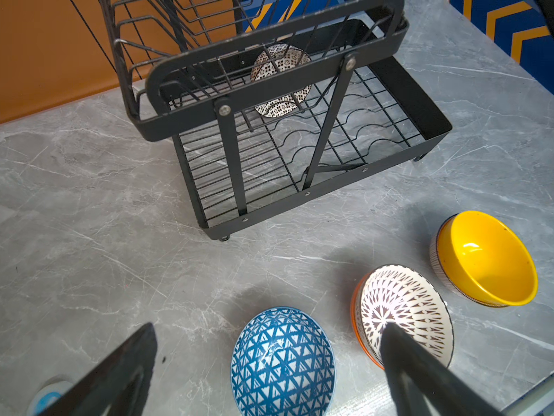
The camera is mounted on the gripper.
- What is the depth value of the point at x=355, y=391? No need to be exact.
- 12 inches
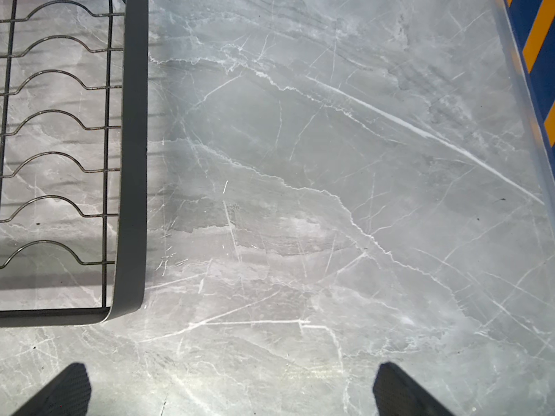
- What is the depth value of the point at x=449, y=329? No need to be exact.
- 10 inches
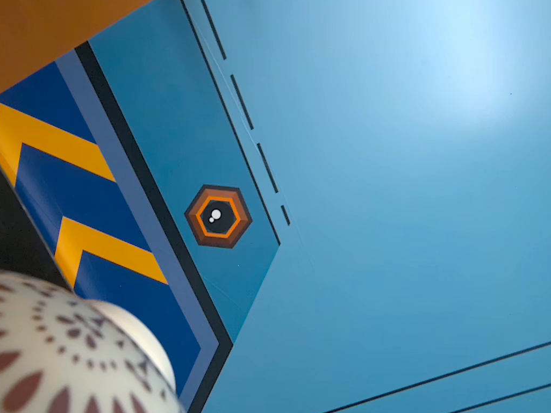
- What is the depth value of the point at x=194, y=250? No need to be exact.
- 10 inches
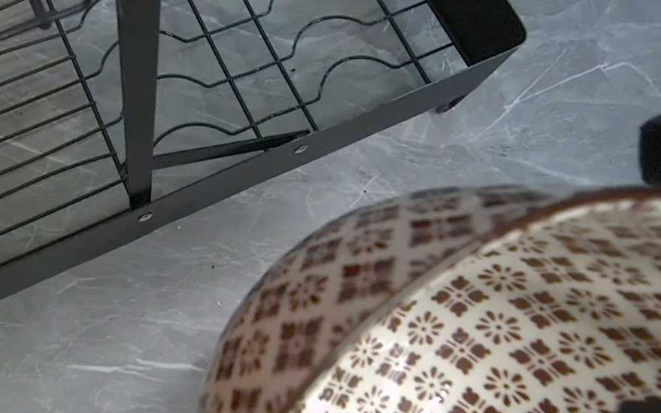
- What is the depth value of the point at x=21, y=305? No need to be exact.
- 11 inches
